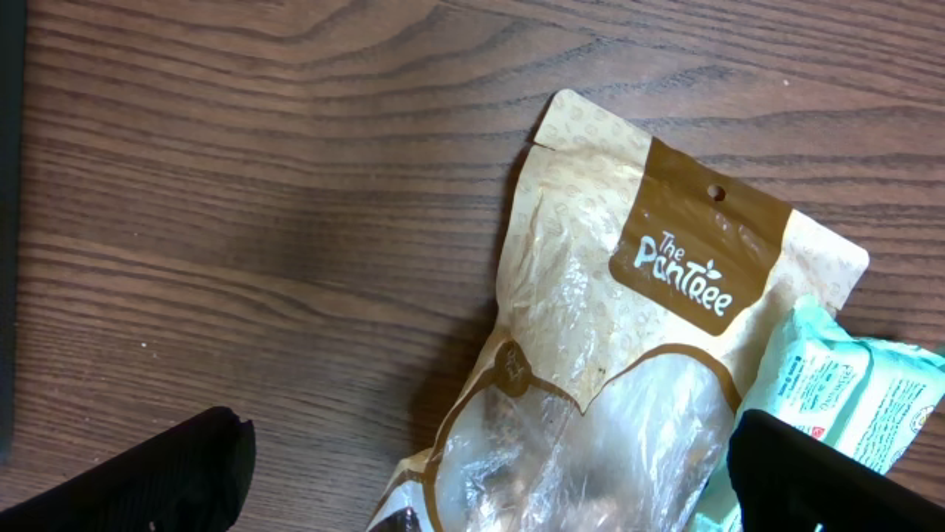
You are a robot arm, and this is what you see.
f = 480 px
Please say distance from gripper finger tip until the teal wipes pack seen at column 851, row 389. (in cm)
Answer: The gap is 16.9 cm.
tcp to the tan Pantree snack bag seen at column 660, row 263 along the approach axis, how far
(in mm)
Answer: Roughly 94 mm.
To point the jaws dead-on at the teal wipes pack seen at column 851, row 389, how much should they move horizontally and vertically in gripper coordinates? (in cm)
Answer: Go 14.5 cm right and 4.9 cm down.
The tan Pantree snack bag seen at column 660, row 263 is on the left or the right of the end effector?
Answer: Right.
